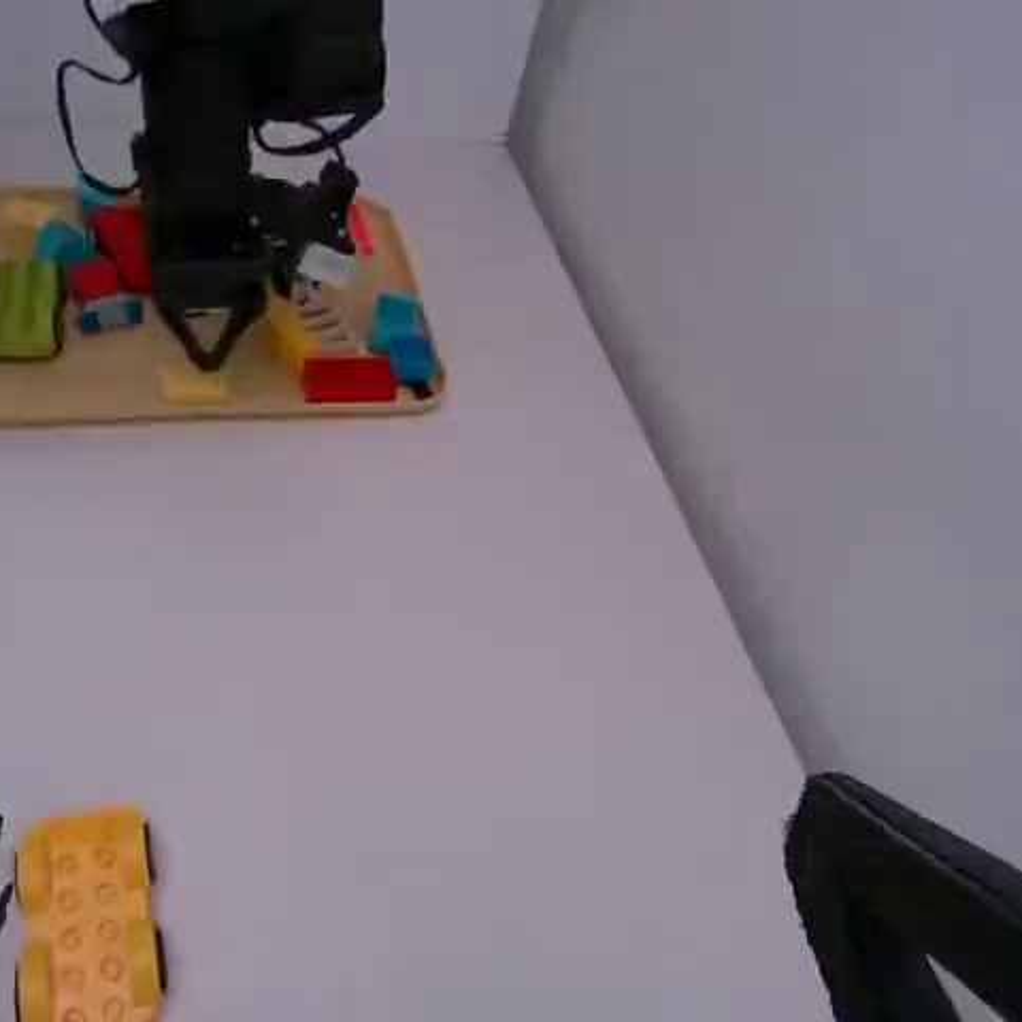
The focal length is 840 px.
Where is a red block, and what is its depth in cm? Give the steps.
Position in the image: (335, 377)
Opposite edges: (303, 380), (394, 380)
Span in the image = 394 - 303 = 91 px
True span ≈ 6.7 cm
Distance = focal length * true span / span in the image = 840 * 6.7 / 91 = 61.8 cm
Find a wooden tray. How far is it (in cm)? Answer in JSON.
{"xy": [103, 377], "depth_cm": 59.2}
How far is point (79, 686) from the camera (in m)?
0.455
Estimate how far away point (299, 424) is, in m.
0.599
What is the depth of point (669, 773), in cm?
48.3
